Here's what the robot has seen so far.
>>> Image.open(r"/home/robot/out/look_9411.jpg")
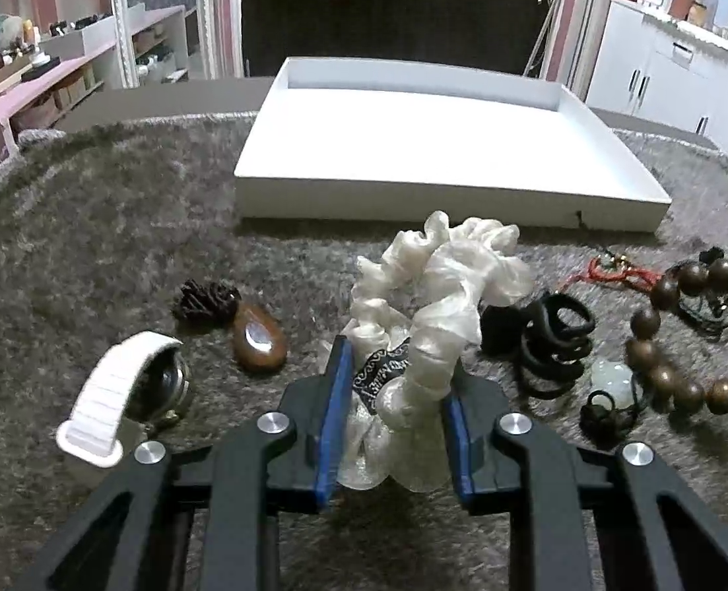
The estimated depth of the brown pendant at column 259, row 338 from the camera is 191 millimetres.
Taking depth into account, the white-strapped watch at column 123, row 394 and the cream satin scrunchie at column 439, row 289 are 126 millimetres apart.
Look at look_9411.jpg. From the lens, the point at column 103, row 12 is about 1072 millimetres away.
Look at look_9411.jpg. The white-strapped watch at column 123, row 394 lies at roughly 137 millimetres from the camera.
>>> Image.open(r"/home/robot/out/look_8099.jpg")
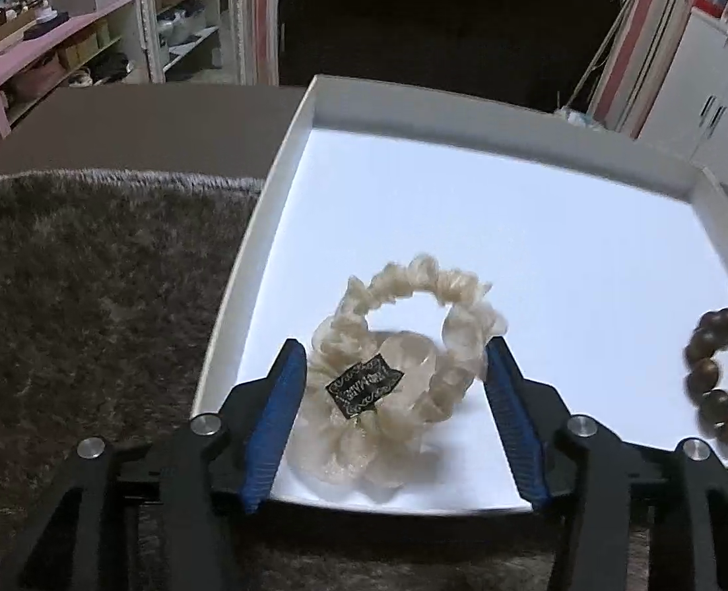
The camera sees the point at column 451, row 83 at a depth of 1575 millimetres.
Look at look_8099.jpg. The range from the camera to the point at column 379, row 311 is 180 millimetres.
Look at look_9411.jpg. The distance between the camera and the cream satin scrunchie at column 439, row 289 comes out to 107 millimetres.
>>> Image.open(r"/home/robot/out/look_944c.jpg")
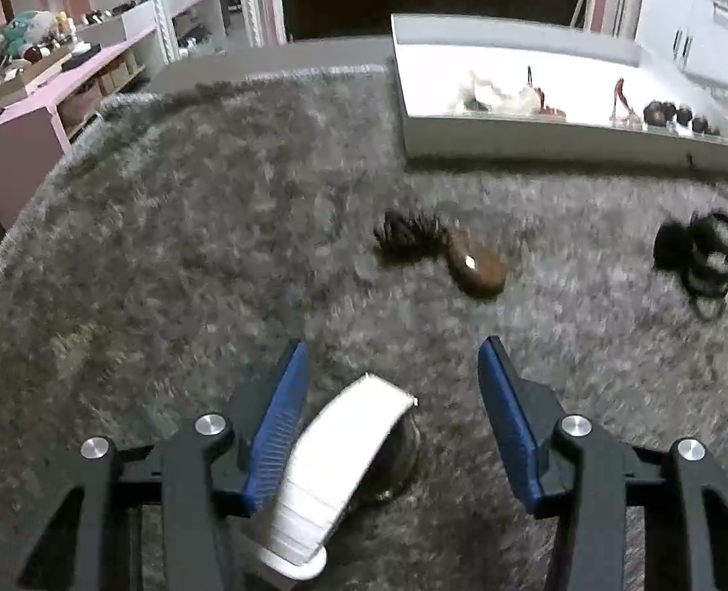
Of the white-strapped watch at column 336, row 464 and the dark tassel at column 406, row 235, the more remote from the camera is the dark tassel.
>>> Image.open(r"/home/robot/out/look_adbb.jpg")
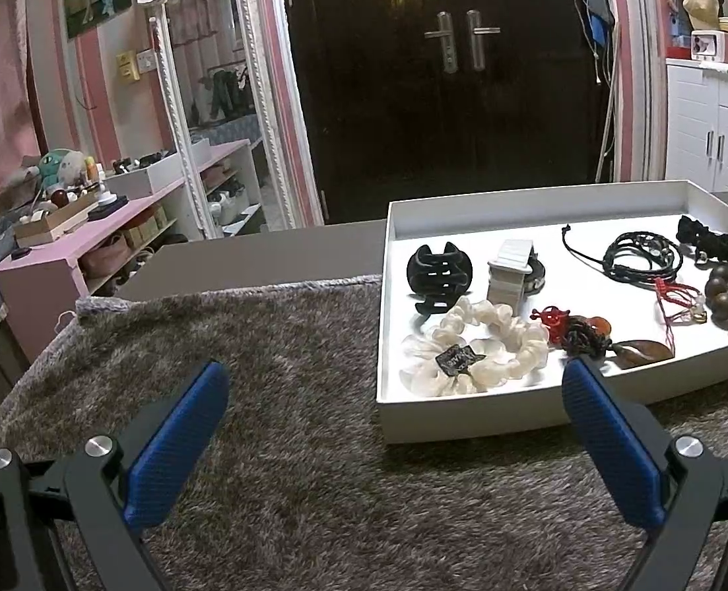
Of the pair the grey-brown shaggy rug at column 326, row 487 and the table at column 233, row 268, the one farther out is the table.
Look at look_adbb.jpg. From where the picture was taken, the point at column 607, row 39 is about 1303 millimetres away.
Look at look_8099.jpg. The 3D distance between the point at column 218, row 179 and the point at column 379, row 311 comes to 125 millimetres.
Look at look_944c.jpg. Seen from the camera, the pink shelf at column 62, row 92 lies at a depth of 793 millimetres.
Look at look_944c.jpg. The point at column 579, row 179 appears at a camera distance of 239 millimetres.
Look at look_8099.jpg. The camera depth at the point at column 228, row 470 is 73 millimetres.
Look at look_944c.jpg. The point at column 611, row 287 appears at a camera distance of 184 millimetres.
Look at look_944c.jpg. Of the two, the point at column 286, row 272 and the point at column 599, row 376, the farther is the point at column 286, row 272.
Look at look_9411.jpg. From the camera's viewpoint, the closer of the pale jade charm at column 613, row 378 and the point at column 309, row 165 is the pale jade charm at column 613, row 378.
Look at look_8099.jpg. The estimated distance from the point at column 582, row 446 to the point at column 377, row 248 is 148 millimetres.
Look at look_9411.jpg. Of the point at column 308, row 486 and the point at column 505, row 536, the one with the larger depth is the point at column 505, row 536.
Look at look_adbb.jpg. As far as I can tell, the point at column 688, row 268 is 258 millimetres from the camera.
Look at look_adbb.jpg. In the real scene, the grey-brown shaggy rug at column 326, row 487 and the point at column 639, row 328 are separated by 209 millimetres, point to point.
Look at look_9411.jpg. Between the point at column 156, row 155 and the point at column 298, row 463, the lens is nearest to the point at column 298, row 463.
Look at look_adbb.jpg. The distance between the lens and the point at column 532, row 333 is 206 millimetres.
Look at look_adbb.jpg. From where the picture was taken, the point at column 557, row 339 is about 217 millimetres away.
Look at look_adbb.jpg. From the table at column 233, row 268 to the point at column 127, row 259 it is 1100 millimetres.
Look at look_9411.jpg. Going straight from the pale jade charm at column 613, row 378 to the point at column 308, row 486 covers 182 millimetres.
